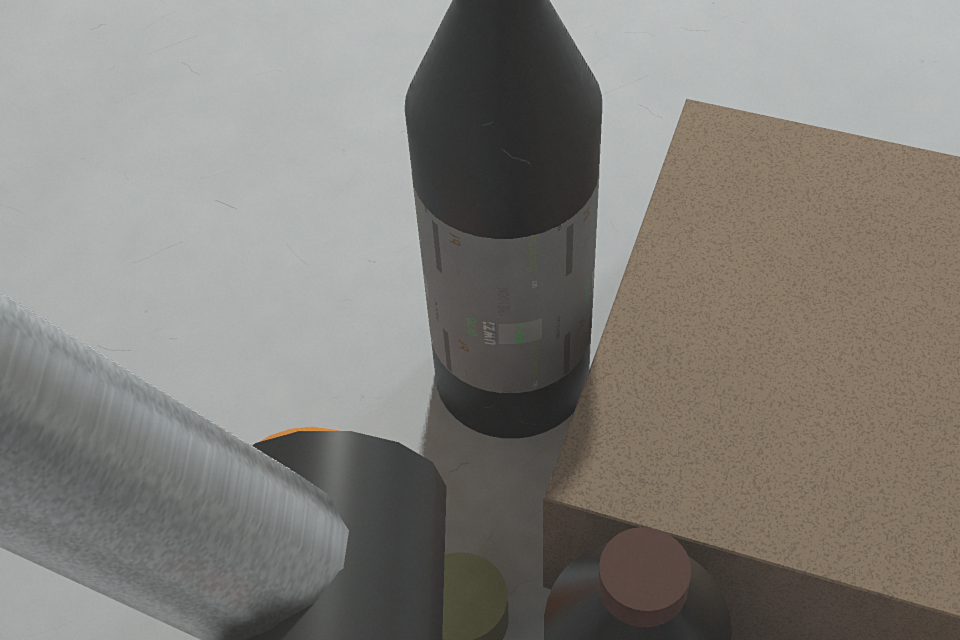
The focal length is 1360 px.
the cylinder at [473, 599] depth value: 57.5 centimeters
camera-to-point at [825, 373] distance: 56.5 centimeters
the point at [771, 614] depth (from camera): 54.9 centimeters
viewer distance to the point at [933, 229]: 60.8 centimeters
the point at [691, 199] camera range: 62.4 centimeters
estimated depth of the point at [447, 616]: 57.1 centimeters
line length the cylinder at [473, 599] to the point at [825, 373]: 17.6 centimeters
